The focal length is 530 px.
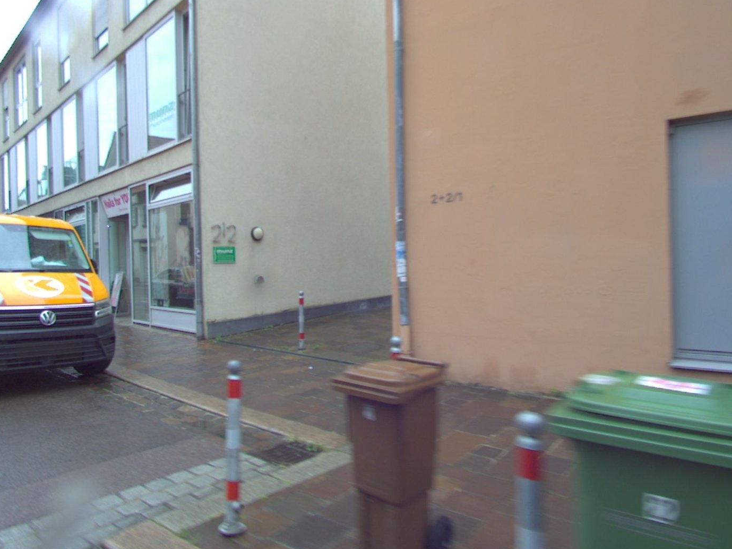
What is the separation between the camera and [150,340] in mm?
11027

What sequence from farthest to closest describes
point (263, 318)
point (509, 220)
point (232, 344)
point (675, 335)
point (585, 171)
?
point (263, 318) > point (232, 344) > point (509, 220) > point (585, 171) > point (675, 335)

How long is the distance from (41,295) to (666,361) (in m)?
6.75

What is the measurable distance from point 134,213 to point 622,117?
34.0ft

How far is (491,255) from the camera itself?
611cm

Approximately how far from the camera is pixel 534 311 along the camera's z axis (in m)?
5.86

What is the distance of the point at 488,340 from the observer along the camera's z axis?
6.15 m

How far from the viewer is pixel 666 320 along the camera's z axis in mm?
5245

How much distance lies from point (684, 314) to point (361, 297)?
7.66 metres

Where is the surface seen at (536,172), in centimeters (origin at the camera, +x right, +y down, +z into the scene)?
(180, -106, 580)

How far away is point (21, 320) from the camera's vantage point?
5.72 meters

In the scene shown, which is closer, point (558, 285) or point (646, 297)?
point (646, 297)

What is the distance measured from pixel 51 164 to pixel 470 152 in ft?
52.6

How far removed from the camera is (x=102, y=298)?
6.62 m

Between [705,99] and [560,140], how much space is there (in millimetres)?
1228

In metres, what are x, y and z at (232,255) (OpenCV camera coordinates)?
(-2.51, -0.34, 9.76)

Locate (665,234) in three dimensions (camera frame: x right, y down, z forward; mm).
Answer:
(2773, -363, 5241)

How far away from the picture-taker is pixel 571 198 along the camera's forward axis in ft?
18.5

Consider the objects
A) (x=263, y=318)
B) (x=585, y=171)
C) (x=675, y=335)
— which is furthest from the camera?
(x=263, y=318)

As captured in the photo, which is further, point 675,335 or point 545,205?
point 545,205

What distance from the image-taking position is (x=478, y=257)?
6.19 meters

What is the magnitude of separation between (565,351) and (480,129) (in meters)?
2.50

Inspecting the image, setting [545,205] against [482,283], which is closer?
[545,205]
